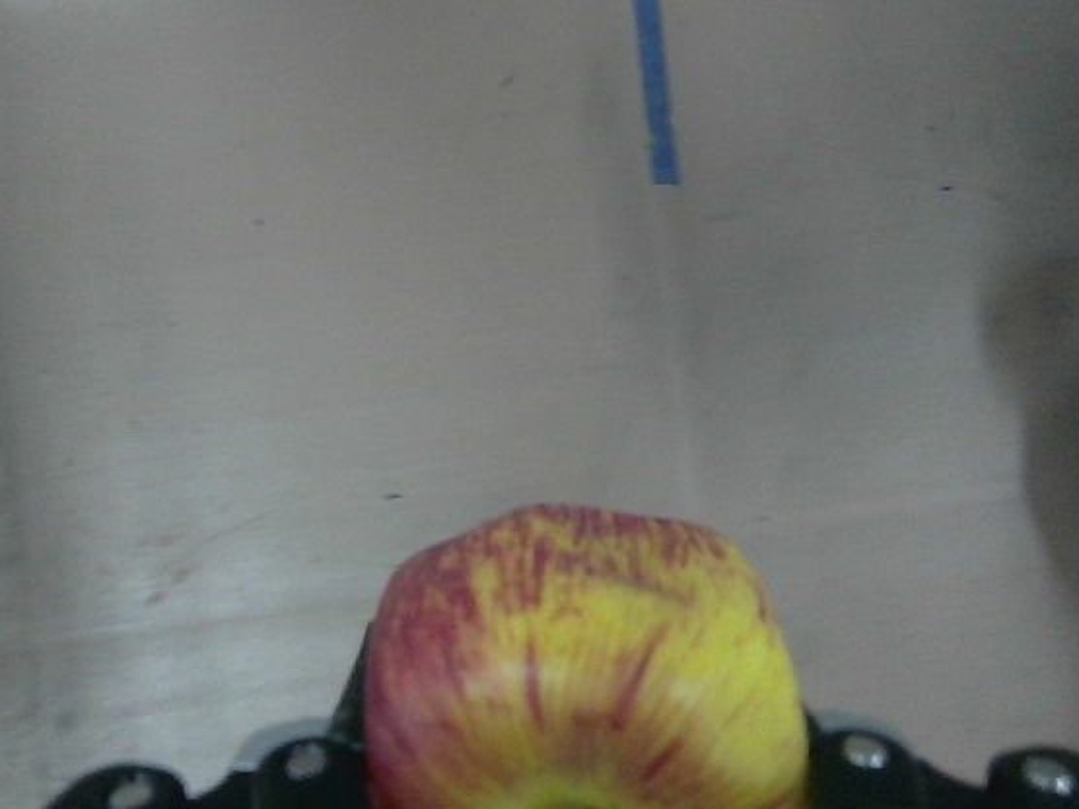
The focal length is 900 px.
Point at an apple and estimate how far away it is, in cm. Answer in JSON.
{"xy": [570, 658], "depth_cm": 11.2}
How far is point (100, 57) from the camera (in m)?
0.319
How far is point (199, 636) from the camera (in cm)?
32.1
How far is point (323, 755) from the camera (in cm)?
11.2
